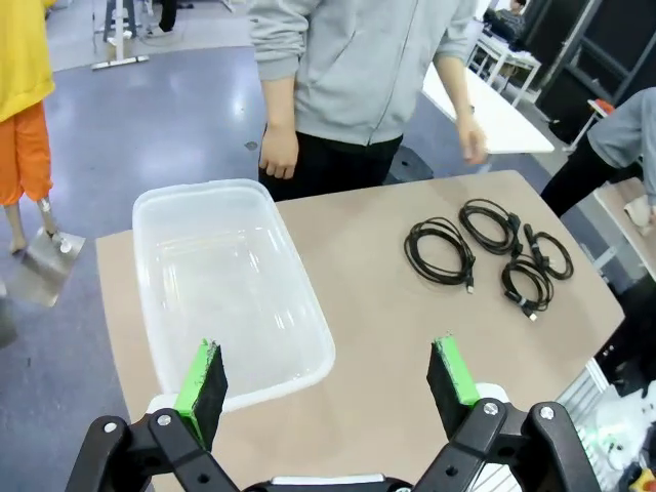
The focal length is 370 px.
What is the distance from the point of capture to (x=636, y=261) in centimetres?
250.4

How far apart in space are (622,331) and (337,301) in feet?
6.460

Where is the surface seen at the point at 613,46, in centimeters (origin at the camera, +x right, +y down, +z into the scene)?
(310.2, -223.6, 267.3)

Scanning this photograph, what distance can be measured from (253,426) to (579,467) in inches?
18.26

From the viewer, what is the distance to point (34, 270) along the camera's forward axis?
4.110 ft

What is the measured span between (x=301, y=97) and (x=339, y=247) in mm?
336

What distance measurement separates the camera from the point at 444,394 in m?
0.120

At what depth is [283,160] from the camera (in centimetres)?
69.8

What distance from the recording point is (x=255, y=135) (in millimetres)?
2229

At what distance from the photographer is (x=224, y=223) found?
599 mm

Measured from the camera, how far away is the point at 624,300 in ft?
5.729

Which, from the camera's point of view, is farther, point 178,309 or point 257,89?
point 257,89

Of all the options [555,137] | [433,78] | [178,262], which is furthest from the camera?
[555,137]

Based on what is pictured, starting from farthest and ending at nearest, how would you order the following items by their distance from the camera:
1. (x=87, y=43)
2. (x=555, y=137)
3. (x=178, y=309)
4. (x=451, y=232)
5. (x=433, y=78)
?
(x=555, y=137) > (x=87, y=43) > (x=433, y=78) > (x=451, y=232) > (x=178, y=309)

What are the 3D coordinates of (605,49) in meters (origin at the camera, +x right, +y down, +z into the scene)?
(3.049, -2.229, 2.779)

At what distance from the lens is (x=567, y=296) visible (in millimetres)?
800

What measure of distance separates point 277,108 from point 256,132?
1.678 m

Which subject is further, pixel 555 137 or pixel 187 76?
pixel 555 137

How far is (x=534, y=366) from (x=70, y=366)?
4.743ft

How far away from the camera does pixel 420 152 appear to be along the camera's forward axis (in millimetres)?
2459

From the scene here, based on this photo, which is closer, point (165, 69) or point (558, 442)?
point (558, 442)

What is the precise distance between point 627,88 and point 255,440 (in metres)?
4.459

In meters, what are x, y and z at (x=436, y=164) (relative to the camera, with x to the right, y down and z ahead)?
(0.747, -0.607, 2.418)
